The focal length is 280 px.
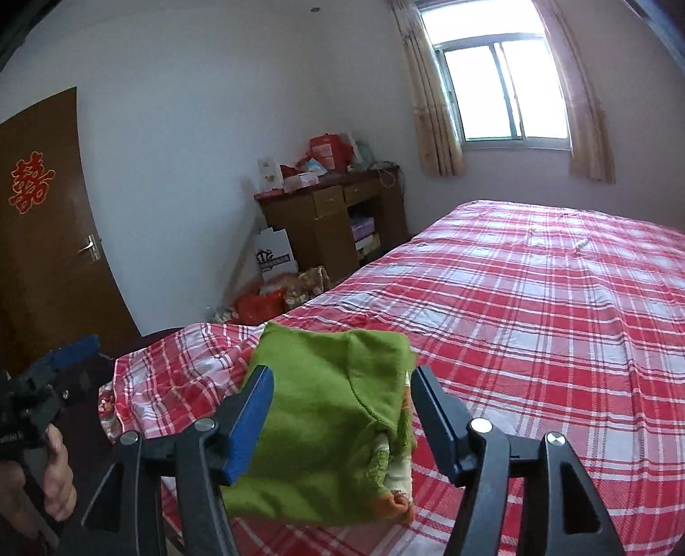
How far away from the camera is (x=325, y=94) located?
2.33m

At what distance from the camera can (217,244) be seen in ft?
5.94

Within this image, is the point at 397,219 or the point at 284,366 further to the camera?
the point at 397,219

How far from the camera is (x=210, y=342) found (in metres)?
0.50

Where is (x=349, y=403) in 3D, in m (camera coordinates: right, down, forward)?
(0.006, 0.116, 0.235)

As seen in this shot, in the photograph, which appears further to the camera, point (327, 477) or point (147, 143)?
point (147, 143)

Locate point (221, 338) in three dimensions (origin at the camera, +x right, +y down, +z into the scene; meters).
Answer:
(-0.248, 0.122, 0.516)

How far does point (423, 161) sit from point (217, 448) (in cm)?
242.8

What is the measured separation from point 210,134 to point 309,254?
118.2 cm

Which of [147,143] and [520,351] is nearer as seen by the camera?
[520,351]

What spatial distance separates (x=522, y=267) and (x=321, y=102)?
2540mm

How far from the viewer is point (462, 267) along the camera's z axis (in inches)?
23.69

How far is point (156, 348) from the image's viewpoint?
1.692 feet

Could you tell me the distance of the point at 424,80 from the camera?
1770 mm

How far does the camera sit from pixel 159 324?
1529 mm

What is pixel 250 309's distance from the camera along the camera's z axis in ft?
5.78

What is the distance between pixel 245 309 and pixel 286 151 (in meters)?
1.34
